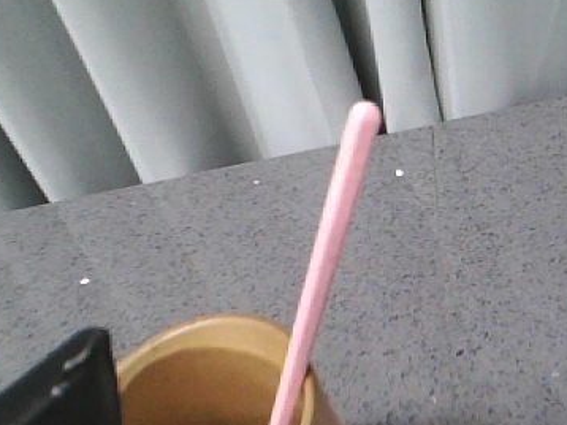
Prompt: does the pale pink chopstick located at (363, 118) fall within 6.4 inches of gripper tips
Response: Yep

